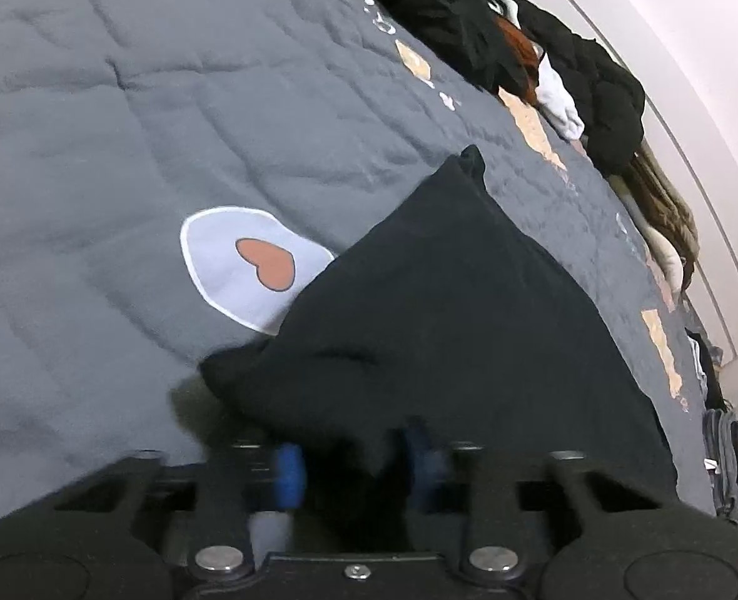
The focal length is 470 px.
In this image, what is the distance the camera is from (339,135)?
10.68 inches

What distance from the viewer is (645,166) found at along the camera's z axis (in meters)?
1.234

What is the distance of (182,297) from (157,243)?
23mm

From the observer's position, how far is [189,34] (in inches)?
8.61

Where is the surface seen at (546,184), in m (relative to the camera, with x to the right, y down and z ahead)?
(0.250, -0.163, 0.611)

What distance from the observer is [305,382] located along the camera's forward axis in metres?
0.137

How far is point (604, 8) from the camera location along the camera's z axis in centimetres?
133.8

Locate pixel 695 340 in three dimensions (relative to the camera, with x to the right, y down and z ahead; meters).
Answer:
(1.066, 0.124, 1.250)

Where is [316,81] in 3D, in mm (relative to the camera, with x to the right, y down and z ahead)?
(-34, -147, 288)

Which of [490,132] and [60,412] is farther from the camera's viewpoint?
[490,132]

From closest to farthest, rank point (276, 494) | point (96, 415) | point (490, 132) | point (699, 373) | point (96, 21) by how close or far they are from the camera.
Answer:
point (276, 494)
point (96, 415)
point (96, 21)
point (490, 132)
point (699, 373)

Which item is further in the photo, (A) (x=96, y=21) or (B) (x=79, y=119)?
(A) (x=96, y=21)

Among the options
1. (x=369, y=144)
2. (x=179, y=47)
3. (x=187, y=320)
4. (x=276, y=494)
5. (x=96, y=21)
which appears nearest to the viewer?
(x=276, y=494)

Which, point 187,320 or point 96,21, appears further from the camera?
point 96,21

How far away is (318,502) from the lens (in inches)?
5.33

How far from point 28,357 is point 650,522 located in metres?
0.149

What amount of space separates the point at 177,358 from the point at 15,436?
58 millimetres

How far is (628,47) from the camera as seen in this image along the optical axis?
135.7 centimetres

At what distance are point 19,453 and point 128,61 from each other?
0.587 ft

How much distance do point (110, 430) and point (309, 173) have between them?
0.162 m

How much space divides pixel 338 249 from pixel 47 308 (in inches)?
5.29

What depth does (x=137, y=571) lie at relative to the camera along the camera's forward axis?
5.2 centimetres

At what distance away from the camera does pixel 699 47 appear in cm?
122.4
